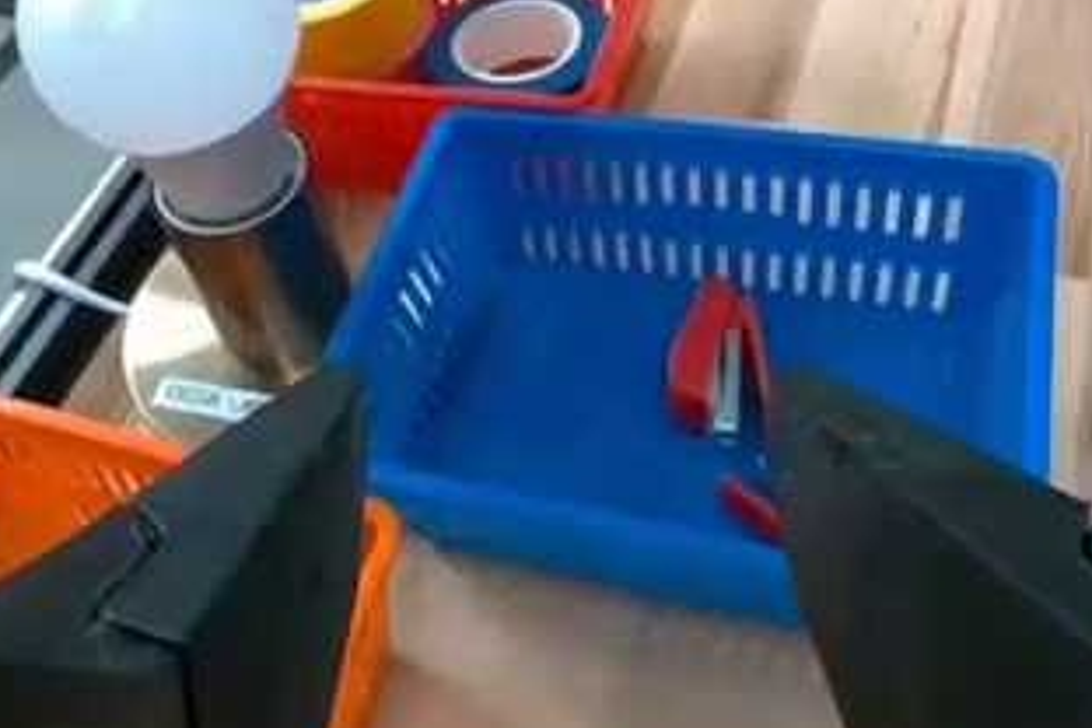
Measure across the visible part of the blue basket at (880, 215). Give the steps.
Physical span ≈ 15.3 cm
Opposite edges: (332, 337), (1050, 402)
Apparent span = √((1050 - 332)² + (402 - 337)²) = 721 px
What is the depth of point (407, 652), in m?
0.274
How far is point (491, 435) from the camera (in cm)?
30.4
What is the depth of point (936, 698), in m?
0.076
